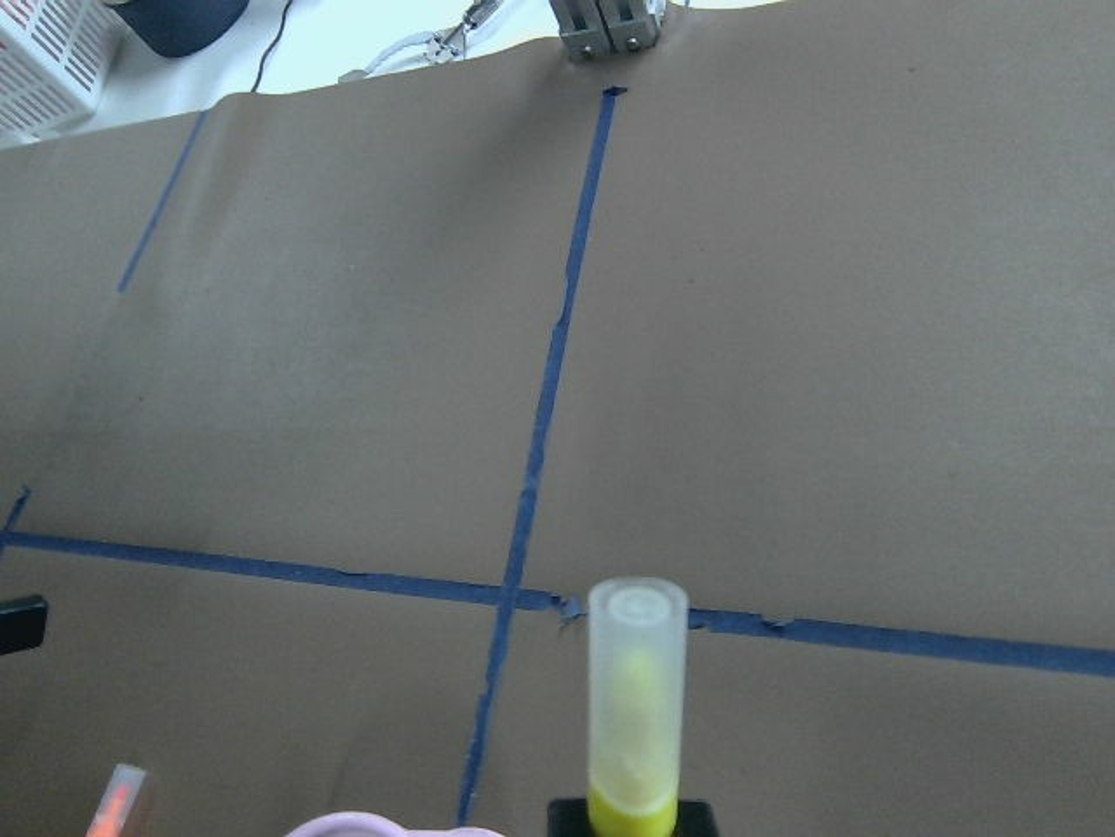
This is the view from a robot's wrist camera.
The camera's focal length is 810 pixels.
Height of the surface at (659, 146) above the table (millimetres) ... 0
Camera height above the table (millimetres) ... 365
